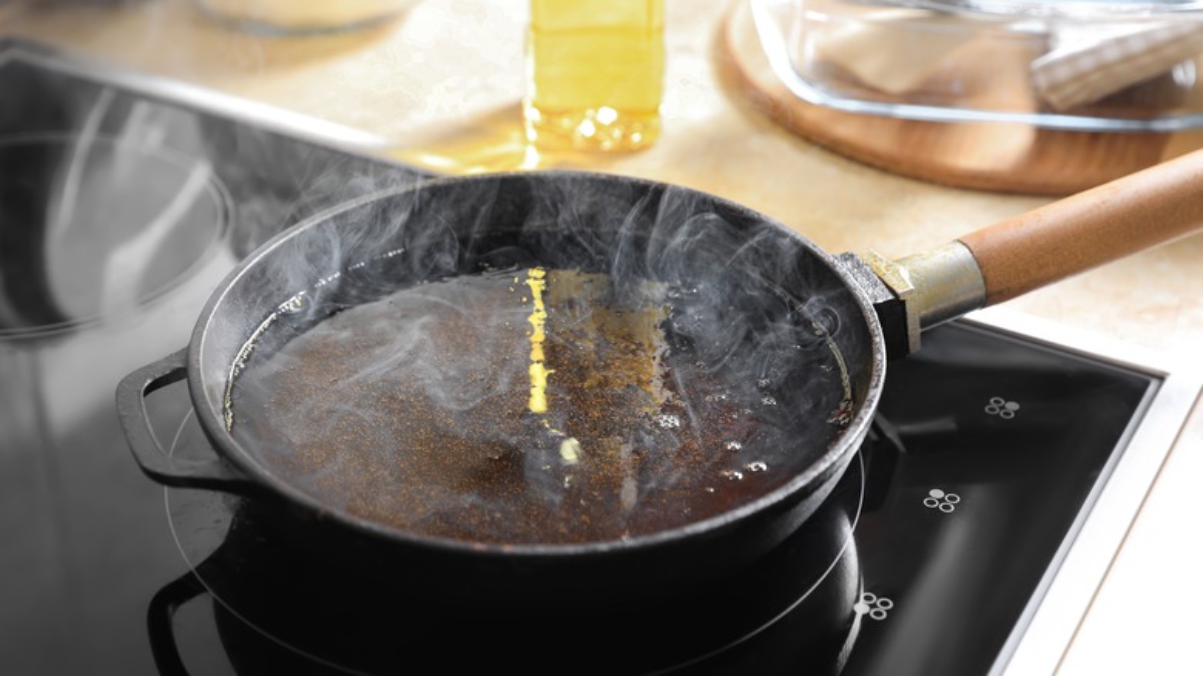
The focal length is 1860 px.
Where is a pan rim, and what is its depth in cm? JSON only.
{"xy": [532, 553], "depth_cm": 60.2}
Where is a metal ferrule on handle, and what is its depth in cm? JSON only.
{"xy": [932, 286], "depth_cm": 74.8}
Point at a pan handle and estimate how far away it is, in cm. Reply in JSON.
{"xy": [150, 442], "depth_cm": 65.8}
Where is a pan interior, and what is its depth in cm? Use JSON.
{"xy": [546, 369], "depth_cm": 76.2}
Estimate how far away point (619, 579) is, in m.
0.620
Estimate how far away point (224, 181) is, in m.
0.942
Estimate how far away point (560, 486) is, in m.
0.696
